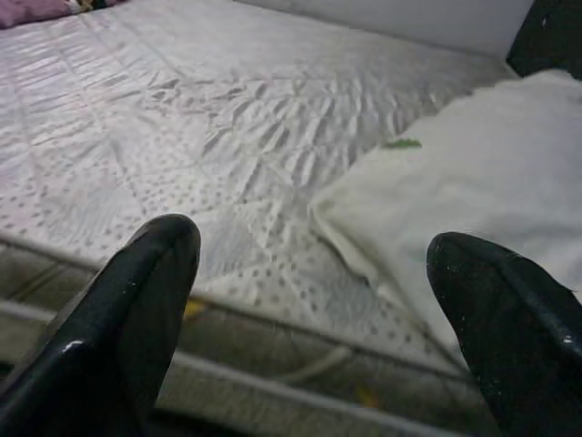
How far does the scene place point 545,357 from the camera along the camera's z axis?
0.060 metres

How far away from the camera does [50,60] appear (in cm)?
70.2

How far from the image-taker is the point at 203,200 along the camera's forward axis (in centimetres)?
44.8

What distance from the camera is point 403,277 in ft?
1.117

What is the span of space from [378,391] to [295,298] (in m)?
0.114

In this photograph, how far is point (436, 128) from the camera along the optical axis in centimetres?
41.9

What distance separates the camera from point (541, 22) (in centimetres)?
107.1

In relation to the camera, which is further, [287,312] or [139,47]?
[139,47]

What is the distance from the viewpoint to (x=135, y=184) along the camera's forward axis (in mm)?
451

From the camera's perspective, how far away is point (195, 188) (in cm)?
46.3

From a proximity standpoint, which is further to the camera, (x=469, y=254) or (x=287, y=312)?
(x=287, y=312)

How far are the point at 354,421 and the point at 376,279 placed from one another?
141 millimetres

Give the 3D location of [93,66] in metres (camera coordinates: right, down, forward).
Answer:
(-0.388, -0.291, 0.709)

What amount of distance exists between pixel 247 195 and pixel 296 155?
136 millimetres

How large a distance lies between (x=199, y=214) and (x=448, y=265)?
366mm

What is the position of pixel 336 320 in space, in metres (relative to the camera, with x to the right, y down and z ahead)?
(0.040, 0.097, 0.345)
